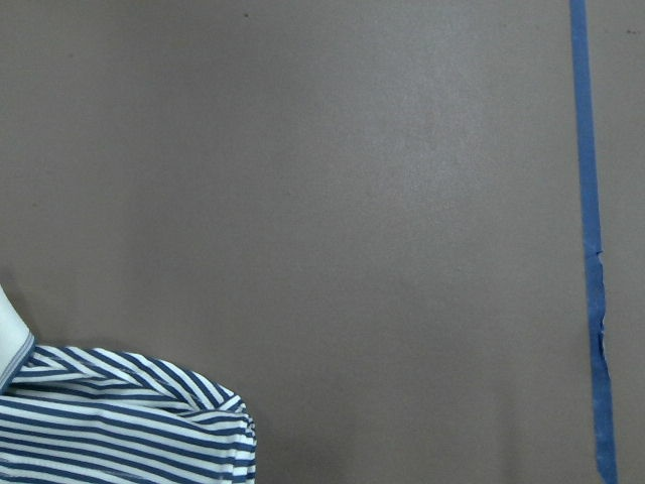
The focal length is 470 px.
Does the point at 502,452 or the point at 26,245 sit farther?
the point at 26,245

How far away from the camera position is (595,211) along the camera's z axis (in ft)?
0.892

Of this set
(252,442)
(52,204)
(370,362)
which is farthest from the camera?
(52,204)

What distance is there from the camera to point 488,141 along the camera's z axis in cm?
28.3

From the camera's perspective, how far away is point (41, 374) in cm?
24.2

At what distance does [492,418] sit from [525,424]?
0.057ft

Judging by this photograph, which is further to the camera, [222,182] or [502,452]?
[222,182]

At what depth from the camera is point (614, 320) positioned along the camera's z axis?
0.843 feet

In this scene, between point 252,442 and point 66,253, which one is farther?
point 66,253

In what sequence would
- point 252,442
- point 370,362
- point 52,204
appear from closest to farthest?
point 252,442 < point 370,362 < point 52,204

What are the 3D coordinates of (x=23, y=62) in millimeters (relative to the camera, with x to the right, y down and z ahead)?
(-195, -116, 301)

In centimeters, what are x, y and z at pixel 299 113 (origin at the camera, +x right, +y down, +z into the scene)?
(-1.5, -7.9, 29.0)

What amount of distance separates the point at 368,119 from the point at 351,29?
6.5 cm

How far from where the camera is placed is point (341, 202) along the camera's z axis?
27.6 centimetres

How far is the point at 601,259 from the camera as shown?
0.870 ft

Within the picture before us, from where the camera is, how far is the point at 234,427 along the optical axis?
0.751 ft

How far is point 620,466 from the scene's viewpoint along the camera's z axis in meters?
0.239

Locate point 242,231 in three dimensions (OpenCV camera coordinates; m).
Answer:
(-0.048, -0.005, 0.273)

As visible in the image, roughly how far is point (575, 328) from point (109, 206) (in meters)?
0.276

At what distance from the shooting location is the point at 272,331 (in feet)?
0.850

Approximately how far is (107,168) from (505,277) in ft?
0.799

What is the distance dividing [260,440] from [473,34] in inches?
10.89

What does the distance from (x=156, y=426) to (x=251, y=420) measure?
48 mm
